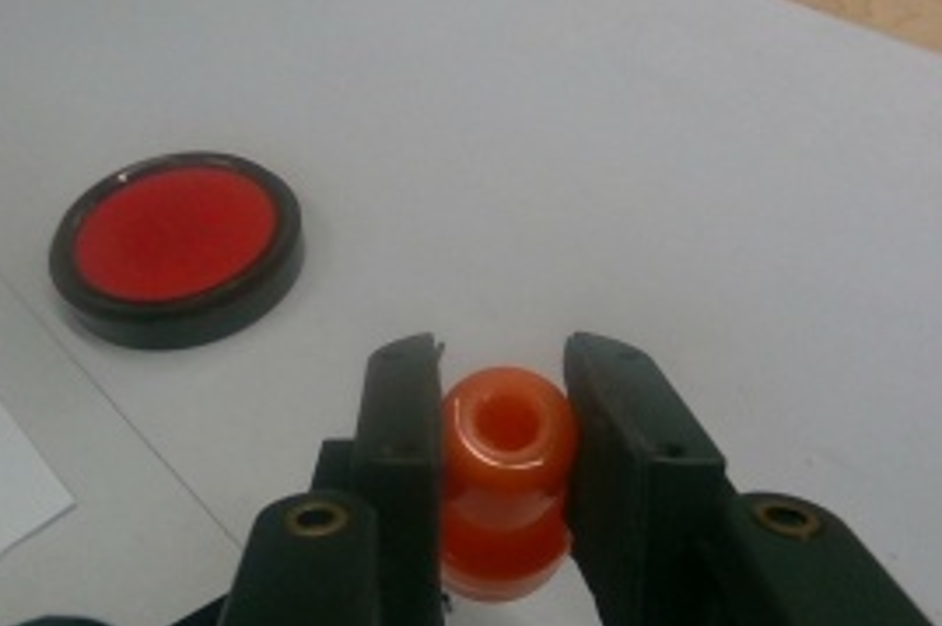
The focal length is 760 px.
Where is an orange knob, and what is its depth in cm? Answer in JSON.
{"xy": [506, 414], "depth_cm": 9.4}
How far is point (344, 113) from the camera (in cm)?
26.6
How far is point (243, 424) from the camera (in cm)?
18.4
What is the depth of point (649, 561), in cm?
7.4
